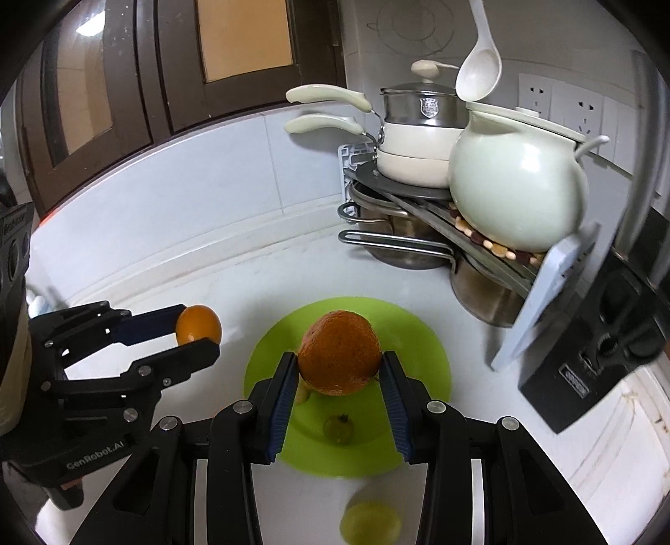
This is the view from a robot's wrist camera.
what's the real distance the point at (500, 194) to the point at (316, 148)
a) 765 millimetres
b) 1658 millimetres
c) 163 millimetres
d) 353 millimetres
d)

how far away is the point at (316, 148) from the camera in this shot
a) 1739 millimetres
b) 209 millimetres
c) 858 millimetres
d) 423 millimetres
d)

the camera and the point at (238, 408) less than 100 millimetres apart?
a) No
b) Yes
b)

